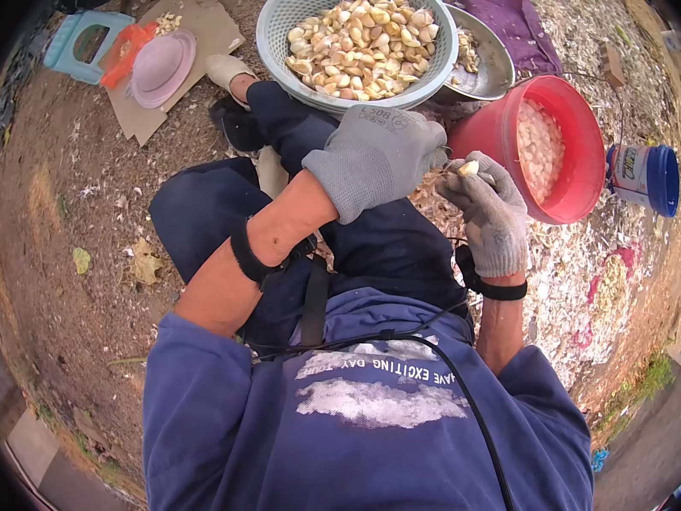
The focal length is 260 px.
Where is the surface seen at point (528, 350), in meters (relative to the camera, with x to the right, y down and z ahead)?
(0.264, 0.134, 0.283)

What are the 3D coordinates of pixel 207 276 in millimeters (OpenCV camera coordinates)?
(-130, 19, 232)

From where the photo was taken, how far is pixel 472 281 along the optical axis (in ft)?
1.06

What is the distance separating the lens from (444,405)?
18.9 cm

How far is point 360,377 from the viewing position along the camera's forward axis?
0.715ft

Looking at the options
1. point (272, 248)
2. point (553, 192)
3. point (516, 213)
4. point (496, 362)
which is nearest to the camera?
point (272, 248)

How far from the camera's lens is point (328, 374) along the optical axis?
0.23 metres

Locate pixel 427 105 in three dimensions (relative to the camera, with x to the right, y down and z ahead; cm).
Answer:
(24.1, -42.6, 62.7)

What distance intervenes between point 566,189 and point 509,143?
0.28 metres

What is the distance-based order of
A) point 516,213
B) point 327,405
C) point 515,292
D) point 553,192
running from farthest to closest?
point 553,192 → point 515,292 → point 516,213 → point 327,405

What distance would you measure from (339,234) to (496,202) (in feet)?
0.73

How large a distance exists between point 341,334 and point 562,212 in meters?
0.55

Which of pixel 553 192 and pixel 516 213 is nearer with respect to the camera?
pixel 516 213

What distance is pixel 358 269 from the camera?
404 mm

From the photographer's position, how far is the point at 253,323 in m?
0.35

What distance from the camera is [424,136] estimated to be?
19.7 centimetres

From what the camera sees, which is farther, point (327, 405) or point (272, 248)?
point (272, 248)

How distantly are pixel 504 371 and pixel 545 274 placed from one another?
0.76 meters

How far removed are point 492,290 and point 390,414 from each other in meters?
0.21

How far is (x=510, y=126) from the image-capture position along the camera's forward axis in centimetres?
34.3

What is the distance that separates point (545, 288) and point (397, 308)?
0.88 metres

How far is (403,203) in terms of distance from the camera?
412 millimetres

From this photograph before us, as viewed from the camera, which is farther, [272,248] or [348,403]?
[272,248]
